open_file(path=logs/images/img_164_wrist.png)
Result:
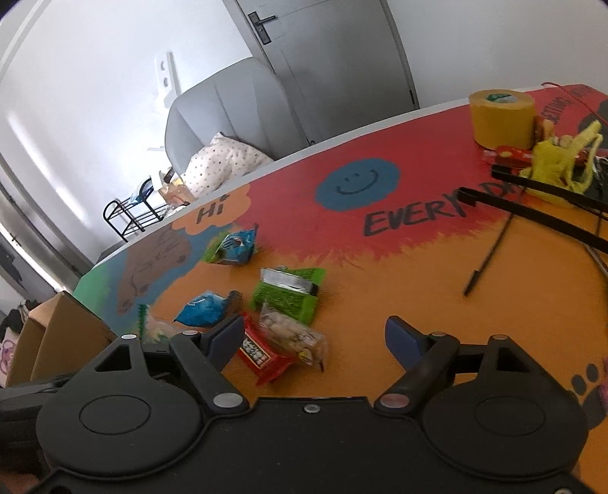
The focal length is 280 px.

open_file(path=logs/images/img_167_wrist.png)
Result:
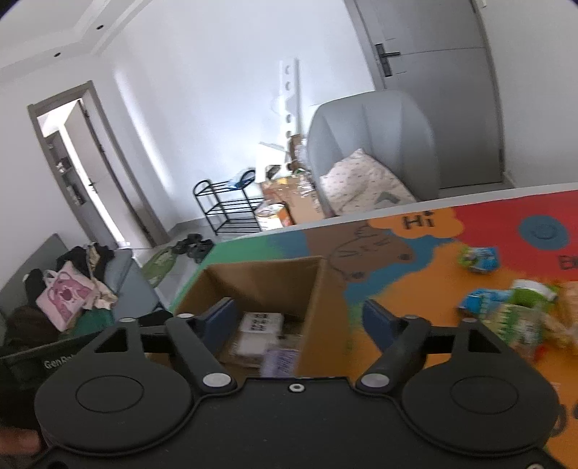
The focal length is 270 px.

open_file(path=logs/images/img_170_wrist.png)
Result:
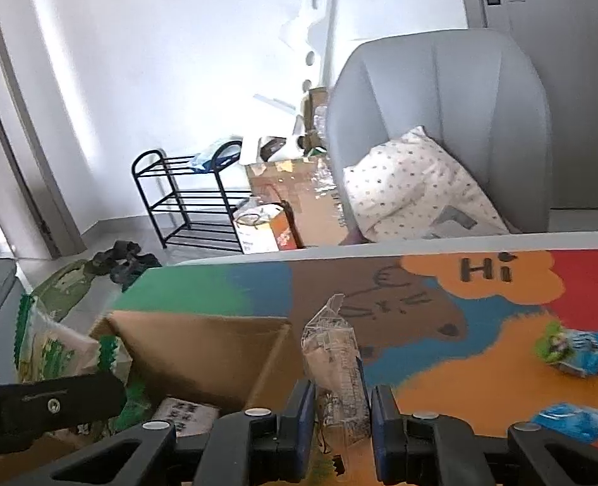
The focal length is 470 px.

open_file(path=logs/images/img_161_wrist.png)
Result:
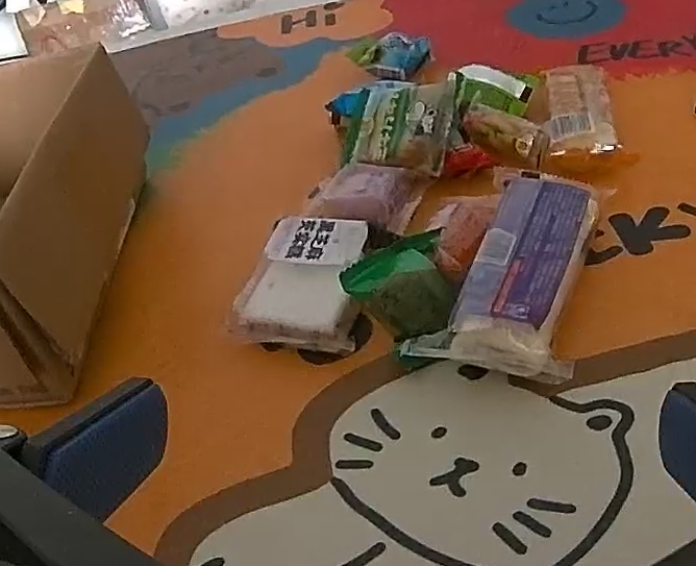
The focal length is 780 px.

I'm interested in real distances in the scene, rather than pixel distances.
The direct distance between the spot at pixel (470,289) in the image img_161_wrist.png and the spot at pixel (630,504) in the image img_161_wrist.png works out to 11.2cm.
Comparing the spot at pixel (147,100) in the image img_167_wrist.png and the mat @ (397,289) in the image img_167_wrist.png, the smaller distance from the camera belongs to the mat @ (397,289) in the image img_167_wrist.png.
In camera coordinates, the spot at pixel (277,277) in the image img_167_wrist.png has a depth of 29.2cm.
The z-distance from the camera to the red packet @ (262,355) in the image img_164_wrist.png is 18.5cm.
